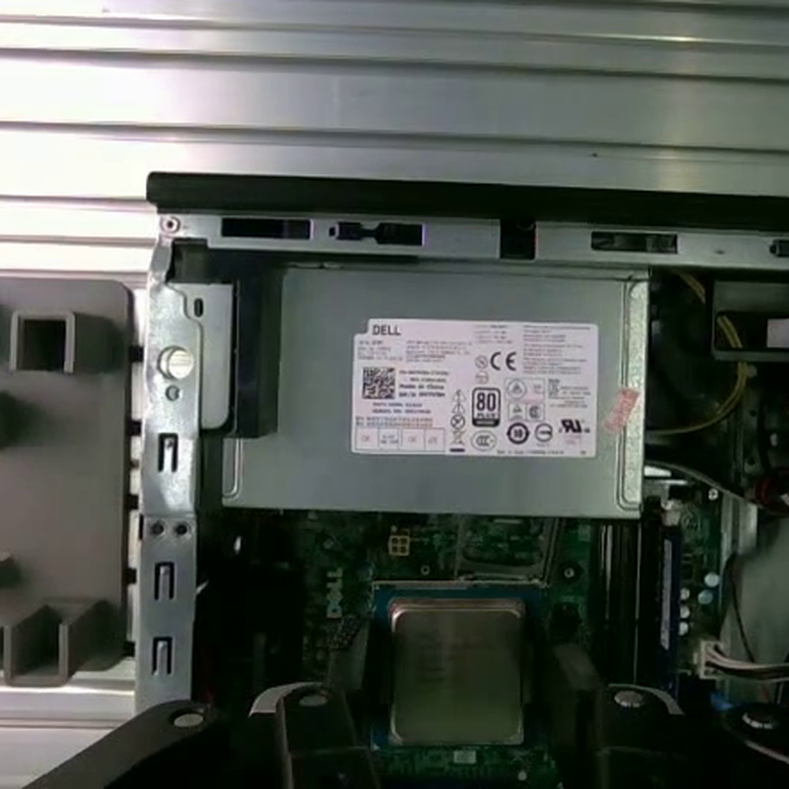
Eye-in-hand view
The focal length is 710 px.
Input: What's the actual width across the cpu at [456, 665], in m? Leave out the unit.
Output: 0.031
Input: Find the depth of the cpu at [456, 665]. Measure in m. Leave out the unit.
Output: 0.152
